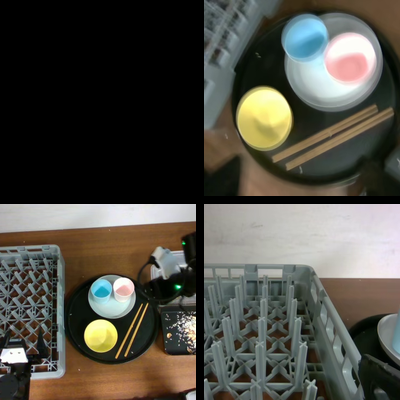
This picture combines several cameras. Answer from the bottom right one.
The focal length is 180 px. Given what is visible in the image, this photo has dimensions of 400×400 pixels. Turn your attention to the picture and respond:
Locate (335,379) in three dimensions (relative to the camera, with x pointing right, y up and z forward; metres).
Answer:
(0.043, -0.101, 0.241)

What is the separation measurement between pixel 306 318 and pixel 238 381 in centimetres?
19.8

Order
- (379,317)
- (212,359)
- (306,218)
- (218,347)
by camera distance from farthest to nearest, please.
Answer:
(306,218) > (379,317) > (212,359) > (218,347)

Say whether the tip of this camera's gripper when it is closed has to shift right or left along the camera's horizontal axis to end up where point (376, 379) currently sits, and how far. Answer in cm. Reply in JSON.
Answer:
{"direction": "right", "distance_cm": 5.0}

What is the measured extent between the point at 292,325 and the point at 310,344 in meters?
0.047

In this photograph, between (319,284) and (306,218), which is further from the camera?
(306,218)

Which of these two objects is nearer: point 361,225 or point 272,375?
point 272,375

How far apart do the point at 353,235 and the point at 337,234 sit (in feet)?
0.182

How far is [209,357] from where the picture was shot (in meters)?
0.271

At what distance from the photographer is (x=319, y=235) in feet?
1.918

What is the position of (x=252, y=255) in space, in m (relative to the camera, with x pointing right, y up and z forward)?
(-0.170, 0.159, 0.585)

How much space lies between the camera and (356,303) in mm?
514

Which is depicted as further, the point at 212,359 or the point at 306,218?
the point at 306,218

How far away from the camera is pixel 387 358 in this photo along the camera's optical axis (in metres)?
0.338

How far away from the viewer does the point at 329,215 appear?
1.833 feet

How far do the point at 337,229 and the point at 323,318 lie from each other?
0.382m

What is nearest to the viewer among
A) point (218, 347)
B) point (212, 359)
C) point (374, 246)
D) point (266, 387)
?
point (218, 347)

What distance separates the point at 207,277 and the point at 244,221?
22.7 cm

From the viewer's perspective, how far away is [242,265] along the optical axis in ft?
1.366

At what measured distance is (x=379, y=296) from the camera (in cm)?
56.1

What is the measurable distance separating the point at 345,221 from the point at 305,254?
0.156 metres

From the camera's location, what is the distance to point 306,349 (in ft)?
0.751

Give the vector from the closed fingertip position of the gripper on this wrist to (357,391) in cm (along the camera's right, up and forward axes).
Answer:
(7.3, -6.1, 10.2)

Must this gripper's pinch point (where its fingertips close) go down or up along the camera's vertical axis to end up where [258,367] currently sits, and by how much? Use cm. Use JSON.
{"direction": "down", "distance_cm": 5.1}

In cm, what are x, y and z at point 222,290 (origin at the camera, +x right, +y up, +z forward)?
(-20.2, 3.0, 42.6)

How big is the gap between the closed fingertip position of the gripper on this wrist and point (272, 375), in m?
0.186

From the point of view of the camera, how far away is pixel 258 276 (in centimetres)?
43.6
